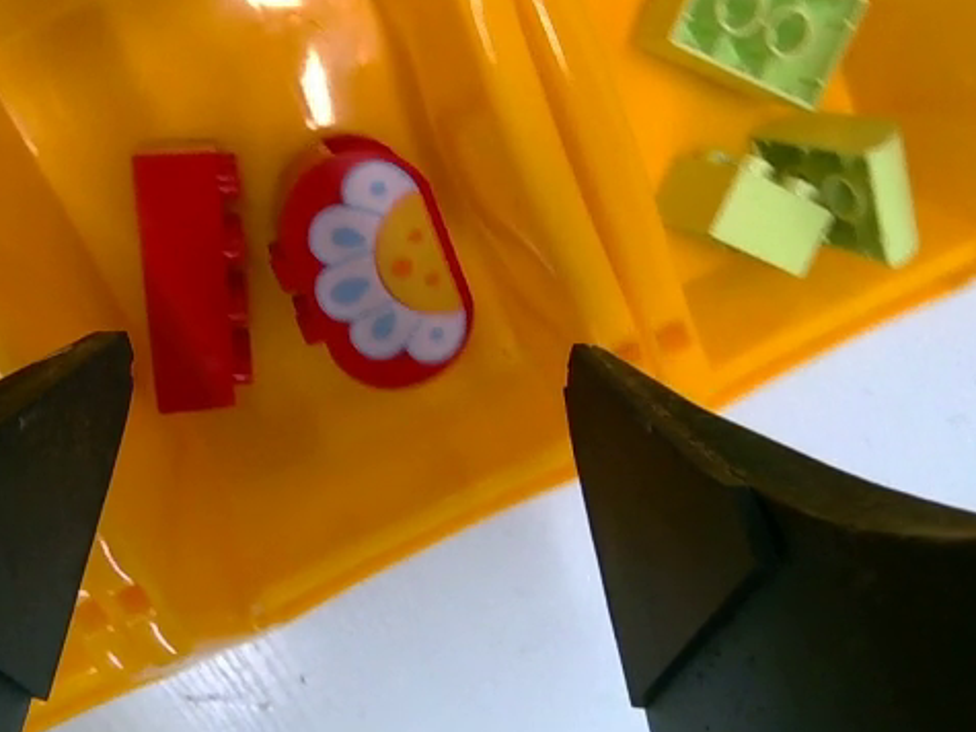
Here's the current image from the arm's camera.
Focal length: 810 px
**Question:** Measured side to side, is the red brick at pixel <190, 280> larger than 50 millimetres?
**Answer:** No

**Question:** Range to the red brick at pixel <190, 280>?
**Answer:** Approx. 192 millimetres

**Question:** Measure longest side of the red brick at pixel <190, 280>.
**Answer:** Approx. 63 millimetres

